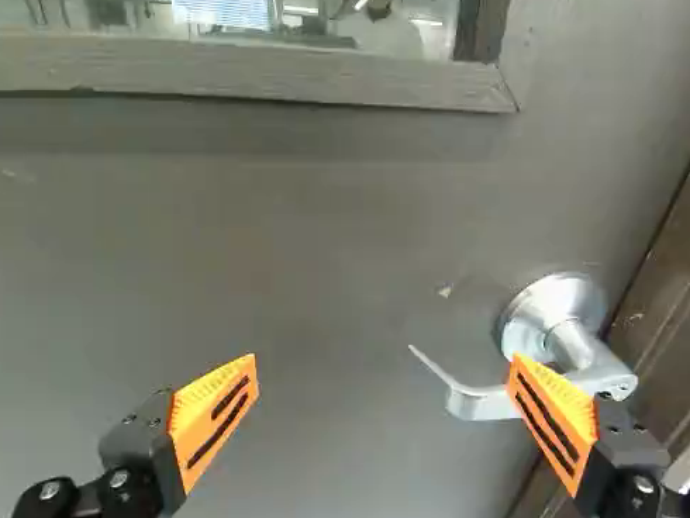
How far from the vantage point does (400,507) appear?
347 mm

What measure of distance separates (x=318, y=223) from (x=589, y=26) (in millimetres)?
166

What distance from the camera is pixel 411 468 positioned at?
31.4 centimetres

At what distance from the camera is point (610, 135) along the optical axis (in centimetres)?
18.6

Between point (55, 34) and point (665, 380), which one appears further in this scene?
point (665, 380)

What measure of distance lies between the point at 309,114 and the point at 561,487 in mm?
414

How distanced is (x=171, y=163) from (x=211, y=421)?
0.120 metres

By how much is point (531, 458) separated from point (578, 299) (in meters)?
0.228

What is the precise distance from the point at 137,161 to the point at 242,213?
50 millimetres

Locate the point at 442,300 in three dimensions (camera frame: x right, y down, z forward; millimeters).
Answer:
(68, 29, 225)

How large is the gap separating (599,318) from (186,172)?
28.8 cm

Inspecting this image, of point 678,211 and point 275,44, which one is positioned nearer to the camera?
point 275,44

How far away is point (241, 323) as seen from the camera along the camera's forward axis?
215 millimetres

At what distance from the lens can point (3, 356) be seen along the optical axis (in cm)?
20.9

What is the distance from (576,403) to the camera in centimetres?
12.1

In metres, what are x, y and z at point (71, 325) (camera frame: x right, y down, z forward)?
(-0.157, 0.039, 0.204)

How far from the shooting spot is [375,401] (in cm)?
26.3

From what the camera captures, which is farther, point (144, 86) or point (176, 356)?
point (176, 356)

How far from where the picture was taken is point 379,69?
0.153 meters

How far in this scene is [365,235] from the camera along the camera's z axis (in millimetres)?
198

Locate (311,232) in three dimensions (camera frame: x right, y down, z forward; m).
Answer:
(-0.018, -0.014, 0.194)
